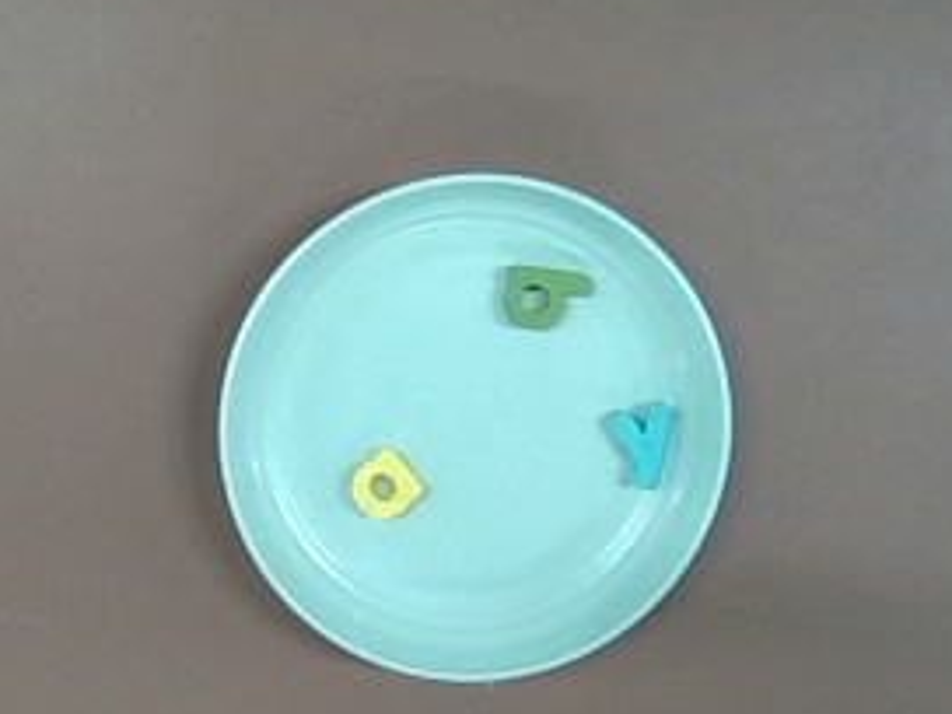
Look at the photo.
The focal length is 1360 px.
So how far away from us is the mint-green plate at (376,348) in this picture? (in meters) Roughly 0.539 meters from the viewpoint.
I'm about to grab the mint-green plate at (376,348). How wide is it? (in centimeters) About 19.8 centimeters, judging by the image.
